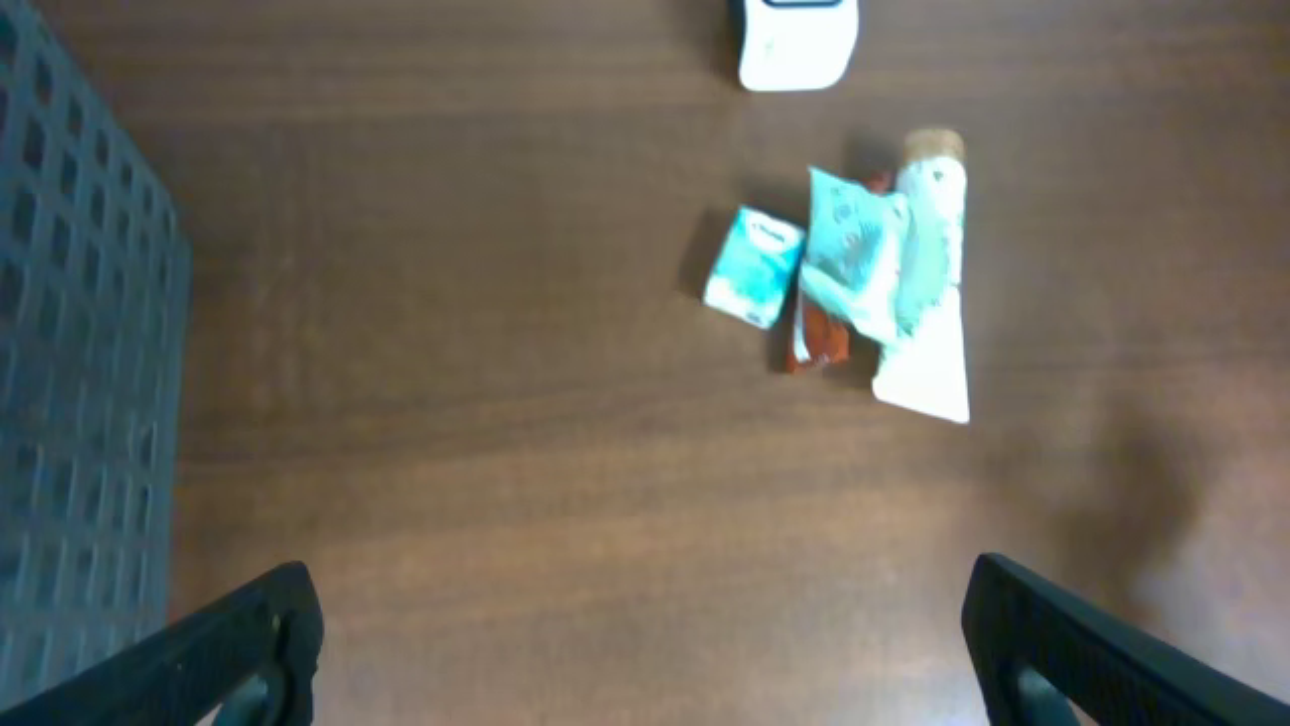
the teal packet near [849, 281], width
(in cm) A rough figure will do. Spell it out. six centimetres
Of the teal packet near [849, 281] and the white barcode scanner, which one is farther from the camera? the white barcode scanner
